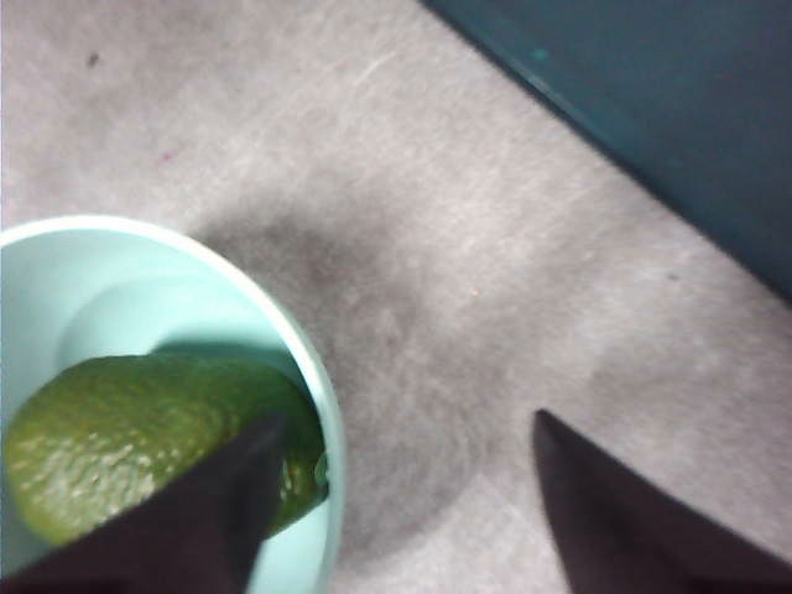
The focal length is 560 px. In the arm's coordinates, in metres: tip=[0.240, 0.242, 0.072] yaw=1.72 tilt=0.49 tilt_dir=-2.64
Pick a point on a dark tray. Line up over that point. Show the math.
Dark tray: pixel (668, 100)
Going straight down, the gripper lands at: (435, 406)
Gap right in the image ≈ 0.066 m
Gap up in the image ≈ 0.089 m
Image right, in the arm's axes = (cos(yaw), sin(yaw)) = (cos(1.72), sin(1.72)) = (-0.149, 0.989)
Image up, in the arm's axes = (-sin(yaw), cos(yaw)) = (-0.989, -0.149)
Move = gap right × image right + gap up × image up = 0.066 × (-0.149, 0.989) + 0.089 × (-0.989, -0.149) = (-0.098, 0.052) m
Target = tip + move = (0.240, 0.242) + (-0.098, 0.052) = (0.142, 0.294) m
Length of the move = √((-0.098)² + 0.052²) = 0.111 m
Lined up before the move (within 0.02 m)? 0.111 ≥ 0.02, so no
